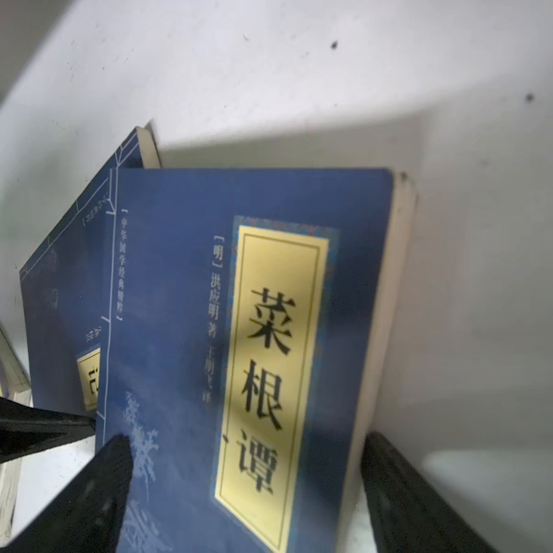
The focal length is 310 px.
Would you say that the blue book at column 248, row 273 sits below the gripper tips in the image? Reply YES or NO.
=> NO
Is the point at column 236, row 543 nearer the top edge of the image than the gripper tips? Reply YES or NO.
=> NO
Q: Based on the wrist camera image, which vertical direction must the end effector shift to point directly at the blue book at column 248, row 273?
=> up
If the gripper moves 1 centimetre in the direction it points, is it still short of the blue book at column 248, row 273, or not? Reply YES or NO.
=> YES
